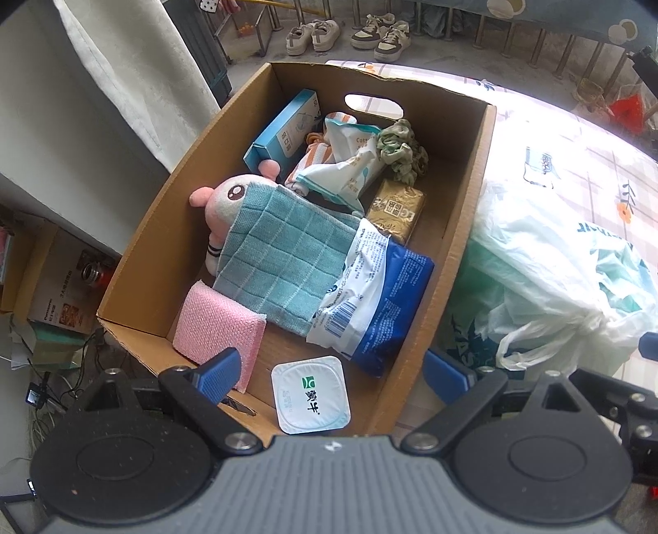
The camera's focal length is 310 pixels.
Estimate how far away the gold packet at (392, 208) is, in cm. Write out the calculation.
Real span ≈ 5.6 cm
Edge pixels: (373, 200), (417, 220)
Apparent span = √((417 - 373)² + (220 - 200)²) = 48 px
Depth = focal length · real span / apparent span = 310 · 5.6 / 48 = 36.2 cm
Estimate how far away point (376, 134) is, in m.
0.35
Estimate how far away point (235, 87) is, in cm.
111.4
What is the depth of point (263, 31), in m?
1.17
